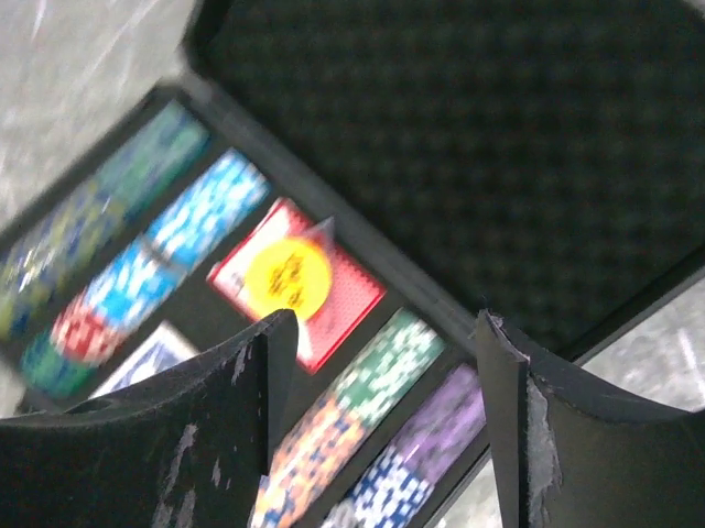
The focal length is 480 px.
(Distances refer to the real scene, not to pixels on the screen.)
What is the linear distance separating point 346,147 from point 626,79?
17.0 centimetres

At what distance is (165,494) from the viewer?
7.4 centimetres

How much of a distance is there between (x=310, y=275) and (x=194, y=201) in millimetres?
90

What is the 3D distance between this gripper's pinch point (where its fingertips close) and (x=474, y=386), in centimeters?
16.5

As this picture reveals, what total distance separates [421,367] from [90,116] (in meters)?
0.320

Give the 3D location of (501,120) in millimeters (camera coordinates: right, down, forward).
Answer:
(87, -84, 269)

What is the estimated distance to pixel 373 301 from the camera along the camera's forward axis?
12.02 inches

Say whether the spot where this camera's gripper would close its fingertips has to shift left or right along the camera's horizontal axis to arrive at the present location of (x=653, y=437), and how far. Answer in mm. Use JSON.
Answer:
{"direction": "right", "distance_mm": 18}

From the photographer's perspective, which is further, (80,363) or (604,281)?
(80,363)

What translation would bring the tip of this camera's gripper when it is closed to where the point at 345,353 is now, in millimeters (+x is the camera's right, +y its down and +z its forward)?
(-15, 39, 158)

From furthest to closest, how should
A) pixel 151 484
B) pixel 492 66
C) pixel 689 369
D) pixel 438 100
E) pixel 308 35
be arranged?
pixel 689 369, pixel 308 35, pixel 438 100, pixel 492 66, pixel 151 484

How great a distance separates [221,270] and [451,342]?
153 mm

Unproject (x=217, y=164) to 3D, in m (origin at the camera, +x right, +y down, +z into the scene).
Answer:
(-0.086, -0.064, 0.319)

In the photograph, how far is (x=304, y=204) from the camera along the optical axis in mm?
318

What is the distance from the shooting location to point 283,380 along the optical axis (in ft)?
0.467

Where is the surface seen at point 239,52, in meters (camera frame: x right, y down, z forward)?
(-0.075, -0.142, 0.328)

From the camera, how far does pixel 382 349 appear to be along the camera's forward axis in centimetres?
29.6

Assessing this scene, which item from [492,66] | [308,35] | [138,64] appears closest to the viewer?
[492,66]

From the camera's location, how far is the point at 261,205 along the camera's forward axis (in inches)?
12.57

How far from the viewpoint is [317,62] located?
0.309 m

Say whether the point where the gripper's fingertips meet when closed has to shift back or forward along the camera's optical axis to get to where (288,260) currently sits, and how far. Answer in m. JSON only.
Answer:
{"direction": "forward", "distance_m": 0.146}

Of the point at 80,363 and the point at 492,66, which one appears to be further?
the point at 80,363

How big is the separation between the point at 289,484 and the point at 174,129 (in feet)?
0.761

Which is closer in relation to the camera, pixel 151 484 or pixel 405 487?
pixel 151 484

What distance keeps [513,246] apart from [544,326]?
5.8cm

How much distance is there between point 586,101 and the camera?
0.802ft

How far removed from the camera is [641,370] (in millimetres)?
350
